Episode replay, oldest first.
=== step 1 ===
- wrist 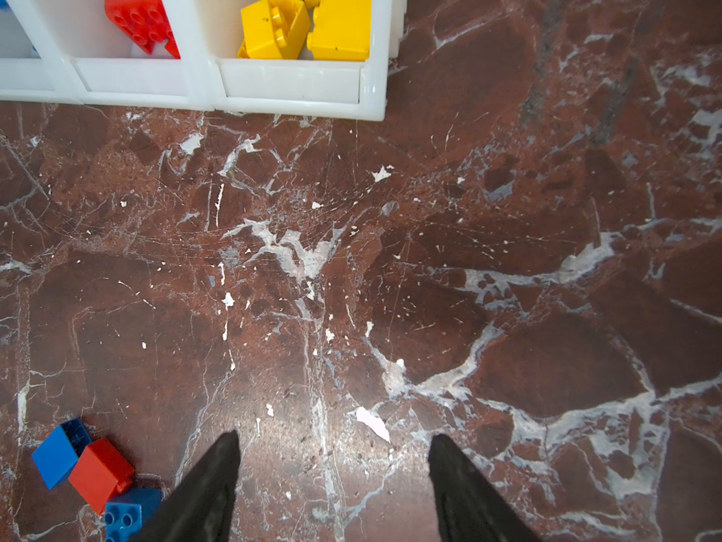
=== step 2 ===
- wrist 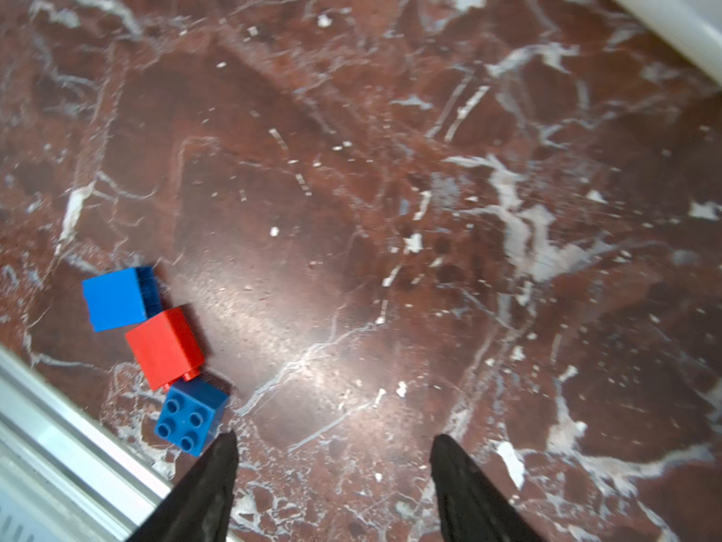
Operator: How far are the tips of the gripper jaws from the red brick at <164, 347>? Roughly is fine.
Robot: Approx. 14cm
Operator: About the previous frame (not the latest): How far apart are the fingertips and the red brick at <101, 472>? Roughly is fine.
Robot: Approx. 24cm
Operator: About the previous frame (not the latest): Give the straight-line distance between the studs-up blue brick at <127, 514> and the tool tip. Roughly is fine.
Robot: Approx. 22cm
